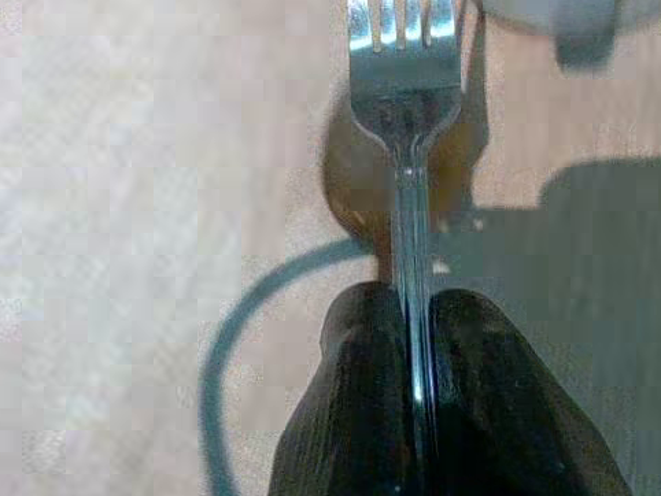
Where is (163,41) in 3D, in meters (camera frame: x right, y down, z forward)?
(-0.061, -0.076, 0.212)

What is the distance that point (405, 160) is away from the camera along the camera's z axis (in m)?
0.126

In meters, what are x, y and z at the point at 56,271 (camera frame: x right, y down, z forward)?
(-0.080, 0.007, 0.168)

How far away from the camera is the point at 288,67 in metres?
0.185

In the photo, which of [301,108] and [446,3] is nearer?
[446,3]

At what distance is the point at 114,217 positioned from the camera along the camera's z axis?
0.173 metres

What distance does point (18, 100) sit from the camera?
21.8 centimetres

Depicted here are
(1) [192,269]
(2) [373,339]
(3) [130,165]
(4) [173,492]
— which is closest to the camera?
(2) [373,339]

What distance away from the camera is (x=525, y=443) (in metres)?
0.059

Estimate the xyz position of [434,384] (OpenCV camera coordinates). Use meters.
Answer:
(0.016, 0.021, 0.084)

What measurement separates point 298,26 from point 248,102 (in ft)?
0.115

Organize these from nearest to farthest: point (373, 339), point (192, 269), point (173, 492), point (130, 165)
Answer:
point (373, 339)
point (173, 492)
point (192, 269)
point (130, 165)

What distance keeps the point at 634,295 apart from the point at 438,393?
6.5cm

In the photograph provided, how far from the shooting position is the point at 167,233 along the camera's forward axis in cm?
16.4

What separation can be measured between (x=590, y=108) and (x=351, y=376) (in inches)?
4.42

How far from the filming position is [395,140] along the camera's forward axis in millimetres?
129

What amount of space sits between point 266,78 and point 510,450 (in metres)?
0.154

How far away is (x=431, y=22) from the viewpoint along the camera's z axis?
5.46 inches

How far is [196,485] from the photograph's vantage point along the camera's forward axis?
0.409ft

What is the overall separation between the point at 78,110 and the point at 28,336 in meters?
0.086

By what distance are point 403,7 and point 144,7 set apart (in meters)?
0.131

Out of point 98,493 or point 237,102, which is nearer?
point 98,493
